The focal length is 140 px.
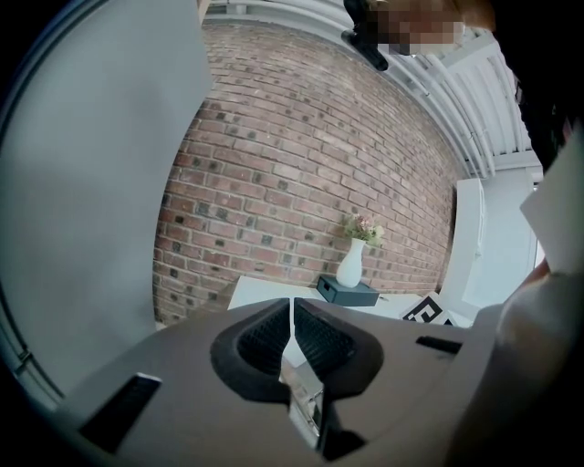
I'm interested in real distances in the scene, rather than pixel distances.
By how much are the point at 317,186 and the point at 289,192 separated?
13.3 centimetres

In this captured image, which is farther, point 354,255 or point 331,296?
point 354,255

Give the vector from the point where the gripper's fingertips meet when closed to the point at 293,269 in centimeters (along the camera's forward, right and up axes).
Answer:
(50.1, -0.7, -11.9)

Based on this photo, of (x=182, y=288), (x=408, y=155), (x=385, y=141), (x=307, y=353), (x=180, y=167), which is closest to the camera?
(x=307, y=353)

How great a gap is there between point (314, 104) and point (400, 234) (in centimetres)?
92.9

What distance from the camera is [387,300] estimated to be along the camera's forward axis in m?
0.670

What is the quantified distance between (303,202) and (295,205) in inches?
1.61

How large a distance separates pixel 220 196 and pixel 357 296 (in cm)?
69.8

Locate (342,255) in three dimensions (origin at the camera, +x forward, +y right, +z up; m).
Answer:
(0.667, 0.250, -0.123)

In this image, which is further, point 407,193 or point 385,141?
point 407,193

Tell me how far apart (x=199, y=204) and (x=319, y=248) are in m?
0.557

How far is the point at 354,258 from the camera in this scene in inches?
22.03

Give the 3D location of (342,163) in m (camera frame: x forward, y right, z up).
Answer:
(0.627, 0.247, 0.341)

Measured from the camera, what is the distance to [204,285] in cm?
52.1

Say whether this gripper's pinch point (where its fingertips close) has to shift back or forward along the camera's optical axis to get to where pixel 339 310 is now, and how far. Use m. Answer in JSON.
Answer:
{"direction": "back", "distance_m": 0.032}

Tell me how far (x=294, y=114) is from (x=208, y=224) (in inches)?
25.35

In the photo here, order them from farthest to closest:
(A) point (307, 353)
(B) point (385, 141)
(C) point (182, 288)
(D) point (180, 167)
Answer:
(B) point (385, 141), (C) point (182, 288), (D) point (180, 167), (A) point (307, 353)

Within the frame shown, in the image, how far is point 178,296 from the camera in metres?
0.493

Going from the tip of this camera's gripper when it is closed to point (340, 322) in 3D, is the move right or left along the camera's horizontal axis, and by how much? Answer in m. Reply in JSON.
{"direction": "right", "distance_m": 0.017}

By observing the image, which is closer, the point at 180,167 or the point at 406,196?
the point at 180,167

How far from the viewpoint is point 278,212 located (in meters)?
0.572

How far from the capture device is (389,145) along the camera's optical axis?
0.702 metres

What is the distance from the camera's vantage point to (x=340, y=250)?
0.662 metres

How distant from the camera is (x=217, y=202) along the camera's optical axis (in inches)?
20.05

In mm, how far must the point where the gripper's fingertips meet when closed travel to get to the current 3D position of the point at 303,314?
23

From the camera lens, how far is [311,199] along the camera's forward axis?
0.603 metres

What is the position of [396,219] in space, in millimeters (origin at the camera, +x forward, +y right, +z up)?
(750, 652, 77)
